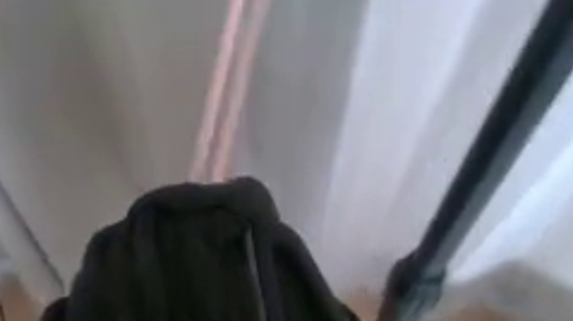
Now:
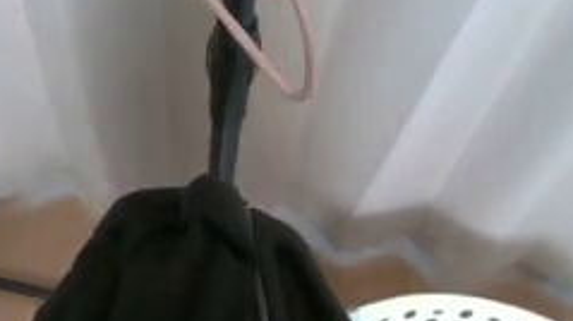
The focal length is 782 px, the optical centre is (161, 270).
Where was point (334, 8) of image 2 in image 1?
[424, 113]
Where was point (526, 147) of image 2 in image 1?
out of view
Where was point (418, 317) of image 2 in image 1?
out of view
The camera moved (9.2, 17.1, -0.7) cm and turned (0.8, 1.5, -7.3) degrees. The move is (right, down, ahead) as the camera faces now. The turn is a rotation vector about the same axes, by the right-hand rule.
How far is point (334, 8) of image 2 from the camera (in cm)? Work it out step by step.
In image 1: (424, 113)
Lens distortion: small
Without the rotation = (424, 113) rotated by (-0.8, -1.5, 7.3) degrees = (418, 159)
Parallax in y = 159 − 8 = 151 px
Pixels from centre = 159 − 270 = -111 px
Depth = (focal length × move down − pixels from centre × move ahead) / parallax = (782 × 17.1 − (-111) × (-0.7)) / 151 = (13372.2 − 77.7) / 151 = 13294.5 / 151 = 88.0 cm
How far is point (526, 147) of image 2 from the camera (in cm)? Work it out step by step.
In image 1: out of view, so can't triangulate
Estimated depth ≈ 94.4 cm
